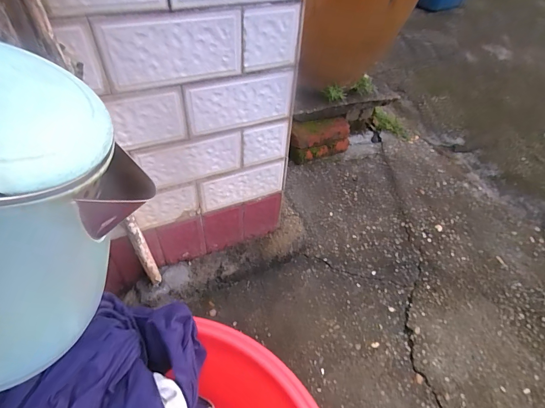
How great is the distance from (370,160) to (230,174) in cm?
71.0

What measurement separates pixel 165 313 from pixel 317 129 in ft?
2.790

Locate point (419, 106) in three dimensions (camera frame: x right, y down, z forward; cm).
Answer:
(81.2, -54.1, 177.5)

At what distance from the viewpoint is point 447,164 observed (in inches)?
50.32

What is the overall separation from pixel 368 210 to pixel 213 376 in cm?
65.4

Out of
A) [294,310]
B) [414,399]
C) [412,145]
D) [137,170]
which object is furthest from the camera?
[412,145]

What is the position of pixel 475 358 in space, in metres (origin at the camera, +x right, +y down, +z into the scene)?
(0.445, 0.338, 0.704)

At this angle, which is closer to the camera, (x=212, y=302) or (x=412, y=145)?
(x=212, y=302)

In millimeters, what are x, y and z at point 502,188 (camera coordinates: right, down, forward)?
(923, -63, 1289)

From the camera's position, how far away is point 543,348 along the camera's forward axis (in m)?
0.736

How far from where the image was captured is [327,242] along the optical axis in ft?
3.020

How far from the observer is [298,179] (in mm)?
1109

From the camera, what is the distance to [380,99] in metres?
1.225

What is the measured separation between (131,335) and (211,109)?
0.377 m

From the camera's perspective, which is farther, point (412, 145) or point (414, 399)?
point (412, 145)

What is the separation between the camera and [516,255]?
93.2cm

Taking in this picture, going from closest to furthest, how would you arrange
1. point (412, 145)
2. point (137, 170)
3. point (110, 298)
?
1. point (137, 170)
2. point (110, 298)
3. point (412, 145)

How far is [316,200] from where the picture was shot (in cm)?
103.8

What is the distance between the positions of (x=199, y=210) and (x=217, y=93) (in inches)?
10.61

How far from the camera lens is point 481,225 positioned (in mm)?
1003

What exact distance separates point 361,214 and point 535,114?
51.07 inches

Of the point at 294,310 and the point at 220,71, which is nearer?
the point at 220,71

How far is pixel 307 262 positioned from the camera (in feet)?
2.849
